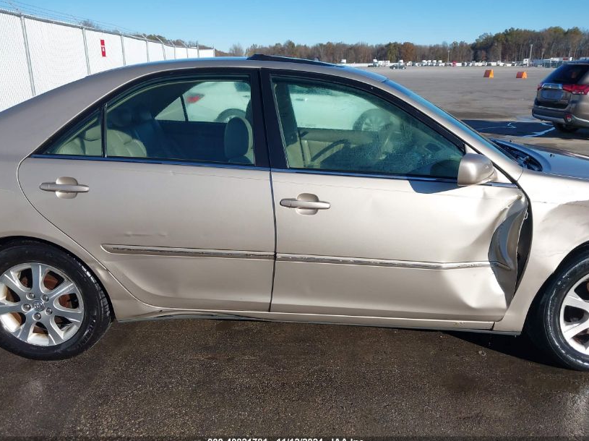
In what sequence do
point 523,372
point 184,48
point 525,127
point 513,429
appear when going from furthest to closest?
1. point 184,48
2. point 525,127
3. point 523,372
4. point 513,429

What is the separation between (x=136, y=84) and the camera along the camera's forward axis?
2624 millimetres

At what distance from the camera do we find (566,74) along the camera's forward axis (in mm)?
10427

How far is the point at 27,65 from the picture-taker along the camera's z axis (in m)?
11.0

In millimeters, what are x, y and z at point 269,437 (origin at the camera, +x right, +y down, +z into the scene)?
(-118, 1007, 2228)

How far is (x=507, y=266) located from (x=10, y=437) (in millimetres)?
2546

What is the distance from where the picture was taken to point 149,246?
2558 millimetres

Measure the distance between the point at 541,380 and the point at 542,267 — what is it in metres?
0.66

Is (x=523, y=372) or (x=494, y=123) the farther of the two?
(x=494, y=123)

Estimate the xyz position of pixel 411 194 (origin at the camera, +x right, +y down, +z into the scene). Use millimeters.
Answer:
(590, -133, 2421)

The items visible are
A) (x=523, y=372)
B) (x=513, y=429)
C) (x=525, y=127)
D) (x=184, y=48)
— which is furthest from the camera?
(x=184, y=48)

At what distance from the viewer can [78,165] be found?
2.53 meters

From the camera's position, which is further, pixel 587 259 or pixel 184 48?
pixel 184 48

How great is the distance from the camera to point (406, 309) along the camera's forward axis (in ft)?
8.52

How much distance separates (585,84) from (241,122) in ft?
32.1

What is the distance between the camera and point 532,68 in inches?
2911

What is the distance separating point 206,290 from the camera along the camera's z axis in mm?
2646

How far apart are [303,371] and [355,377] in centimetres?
29

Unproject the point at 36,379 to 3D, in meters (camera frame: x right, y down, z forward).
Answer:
(-1.41, 0.87, 2.61)

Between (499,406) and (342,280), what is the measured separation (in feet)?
3.34

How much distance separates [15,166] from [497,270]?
2.59m

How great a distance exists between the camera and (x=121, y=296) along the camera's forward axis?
106 inches

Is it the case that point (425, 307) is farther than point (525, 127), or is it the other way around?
point (525, 127)
